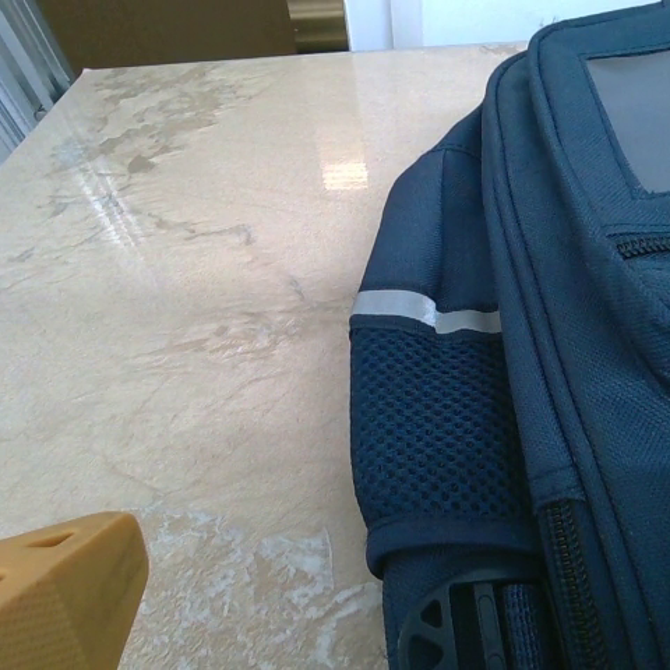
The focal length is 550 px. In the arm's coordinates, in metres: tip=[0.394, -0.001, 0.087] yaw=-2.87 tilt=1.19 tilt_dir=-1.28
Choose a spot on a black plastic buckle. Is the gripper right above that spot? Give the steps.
Black plastic buckle: pixel (452, 631)
Going straight down, the gripper lands at: (419, 601)
Error right in the picture: about 0.006 m
Error up in the picture: about -0.007 m
Picture right, in the arm's axes = (cos(yaw), sin(yaw)) = (cos(-2.87), sin(-2.87)) = (-0.963, -0.268)
Picture up, in the arm's axes = (-sin(yaw), cos(yaw)) = (0.268, -0.963)
Move = error right * picture right + error up * picture up = 0.006 * (-0.963, -0.268) + (-0.007) * (0.268, -0.963) = (-0.008, 0.005) m
Target = tip + move = (0.394, -0.001) + (-0.008, 0.005) = (0.386, 0.004) m
Distance to move = sqrt((-0.008)^2 + 0.005^2) = 0.009 m
Lined up (within 0.02 m)? 0.009 < 0.02, so yes
